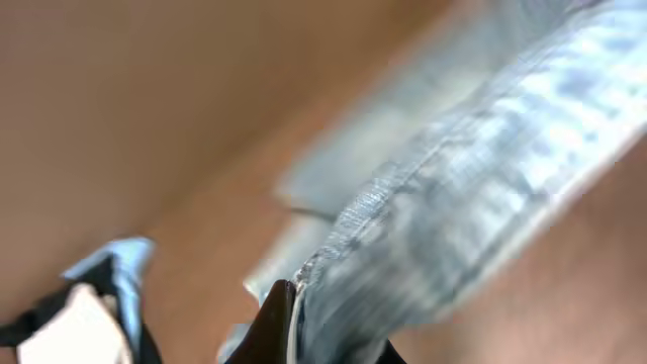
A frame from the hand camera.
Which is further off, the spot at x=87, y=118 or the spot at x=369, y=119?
The spot at x=369, y=119.
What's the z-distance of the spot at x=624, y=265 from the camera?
0.396 m.
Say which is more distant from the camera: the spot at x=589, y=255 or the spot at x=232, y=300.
The spot at x=232, y=300.
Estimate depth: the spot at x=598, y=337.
0.378 m.
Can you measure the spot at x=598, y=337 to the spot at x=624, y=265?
0.093 m.
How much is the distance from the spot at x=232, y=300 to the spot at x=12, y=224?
0.310 m.
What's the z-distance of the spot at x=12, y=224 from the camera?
0.432 m.
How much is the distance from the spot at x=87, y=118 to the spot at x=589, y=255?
0.635 m.
